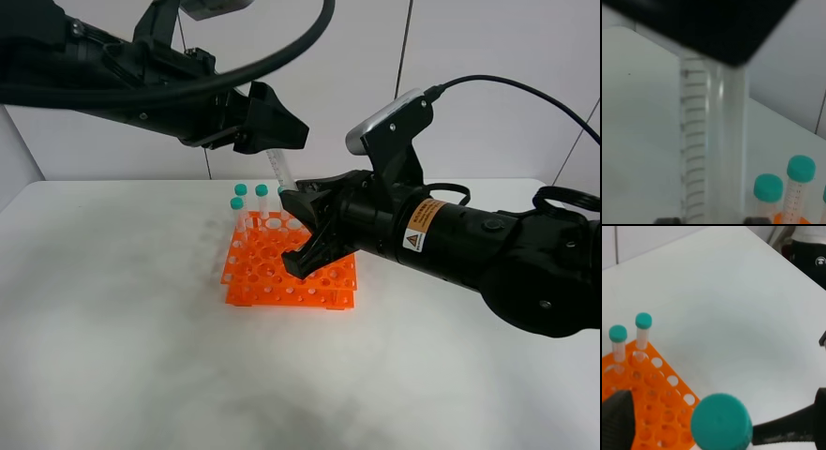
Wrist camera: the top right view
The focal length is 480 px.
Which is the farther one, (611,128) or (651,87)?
(651,87)

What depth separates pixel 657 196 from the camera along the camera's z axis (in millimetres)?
476

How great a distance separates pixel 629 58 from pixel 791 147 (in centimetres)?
28.7

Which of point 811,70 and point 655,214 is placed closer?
point 655,214

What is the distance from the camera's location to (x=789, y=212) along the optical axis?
1.246 feet

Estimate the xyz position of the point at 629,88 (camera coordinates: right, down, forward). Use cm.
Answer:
(-11.4, -3.2, 64.0)

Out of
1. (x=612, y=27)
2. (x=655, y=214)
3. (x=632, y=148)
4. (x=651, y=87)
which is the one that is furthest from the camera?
(x=612, y=27)

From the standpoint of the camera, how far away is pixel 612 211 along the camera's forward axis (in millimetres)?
453

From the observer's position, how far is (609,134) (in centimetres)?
55.2

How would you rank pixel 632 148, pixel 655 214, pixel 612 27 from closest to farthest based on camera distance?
pixel 655 214, pixel 632 148, pixel 612 27

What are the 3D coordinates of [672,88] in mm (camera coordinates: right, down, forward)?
(-56, -33, 650)

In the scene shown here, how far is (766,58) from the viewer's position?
62.0 cm

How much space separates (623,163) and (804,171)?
224 millimetres

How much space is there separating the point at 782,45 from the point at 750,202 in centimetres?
21.0

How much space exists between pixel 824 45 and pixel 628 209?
0.924 ft

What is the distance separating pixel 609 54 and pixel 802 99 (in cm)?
29.6

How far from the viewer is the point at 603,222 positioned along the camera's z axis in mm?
440

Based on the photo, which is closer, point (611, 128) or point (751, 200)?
point (751, 200)

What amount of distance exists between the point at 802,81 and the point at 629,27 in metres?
0.343

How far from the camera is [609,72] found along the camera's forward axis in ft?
2.193

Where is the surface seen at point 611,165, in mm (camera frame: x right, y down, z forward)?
(-110, 58, 506)

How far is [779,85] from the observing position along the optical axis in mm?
620

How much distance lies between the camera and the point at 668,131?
1.857 ft
